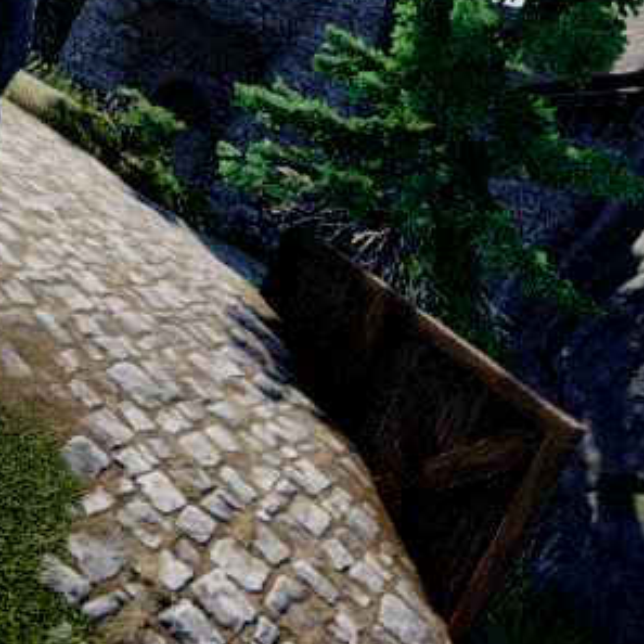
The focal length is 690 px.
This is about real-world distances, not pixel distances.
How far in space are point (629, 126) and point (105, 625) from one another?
49.3ft

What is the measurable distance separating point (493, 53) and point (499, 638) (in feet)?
26.7

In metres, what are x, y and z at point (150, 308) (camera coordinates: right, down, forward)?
(-1.74, -0.14, 7.16)

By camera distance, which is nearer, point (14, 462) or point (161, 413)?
point (14, 462)

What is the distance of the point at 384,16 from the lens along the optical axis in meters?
25.0

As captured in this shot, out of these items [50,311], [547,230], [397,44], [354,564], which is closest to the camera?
[354,564]

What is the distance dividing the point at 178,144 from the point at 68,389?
28.6 m

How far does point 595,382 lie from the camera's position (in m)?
10.0

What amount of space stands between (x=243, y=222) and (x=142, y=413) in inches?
743

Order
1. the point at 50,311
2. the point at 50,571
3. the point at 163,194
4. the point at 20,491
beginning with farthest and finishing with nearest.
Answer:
the point at 163,194, the point at 50,311, the point at 20,491, the point at 50,571

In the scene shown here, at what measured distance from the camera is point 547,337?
11.1 metres

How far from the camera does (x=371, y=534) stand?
5.86m

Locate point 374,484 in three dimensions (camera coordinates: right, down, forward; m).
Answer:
(0.51, 1.58, 6.76)

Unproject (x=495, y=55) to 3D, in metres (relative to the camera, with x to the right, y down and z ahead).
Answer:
(2.64, -4.06, 10.39)

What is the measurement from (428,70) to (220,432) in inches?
224

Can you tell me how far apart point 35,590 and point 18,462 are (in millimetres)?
849

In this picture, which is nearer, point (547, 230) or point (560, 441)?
point (560, 441)

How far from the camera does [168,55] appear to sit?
2599 cm

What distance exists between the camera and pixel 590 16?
817 cm

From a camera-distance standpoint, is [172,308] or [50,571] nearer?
[50,571]

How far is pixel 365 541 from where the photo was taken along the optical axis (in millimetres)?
5711

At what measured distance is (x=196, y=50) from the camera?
80.3 feet

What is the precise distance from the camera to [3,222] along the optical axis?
6666 millimetres
